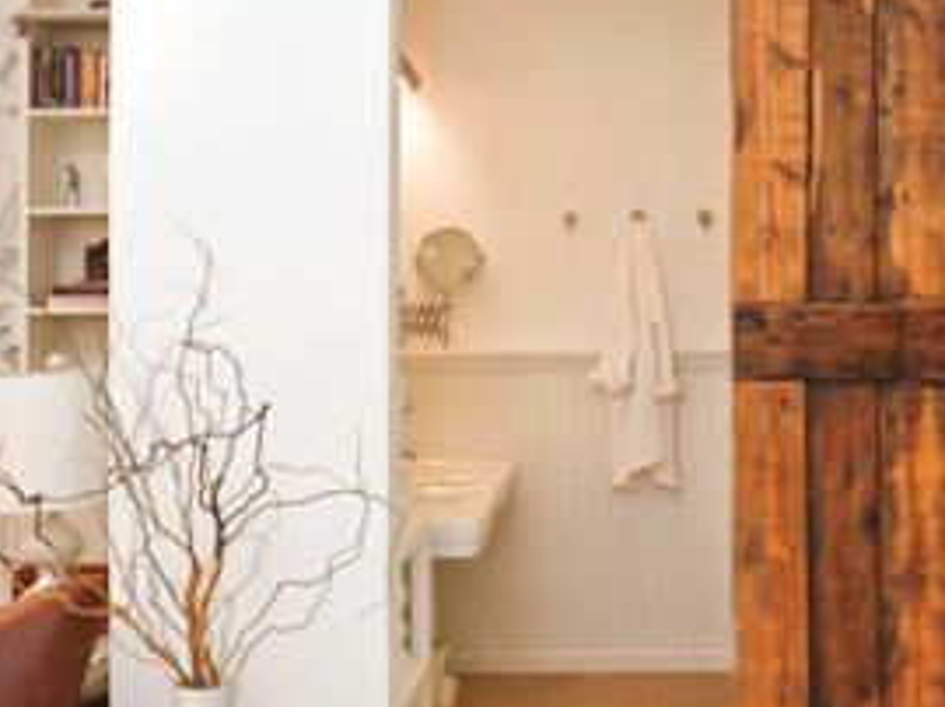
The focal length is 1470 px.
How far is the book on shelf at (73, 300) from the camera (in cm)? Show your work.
Edges: (46, 298), (109, 298)
Physical span ~ 19.0 cm
Apparent span = 109 - 46 = 63 px
Depth = focal length * physical span / apparent span = 1470 * 19.0 / 63 = 443.3 cm
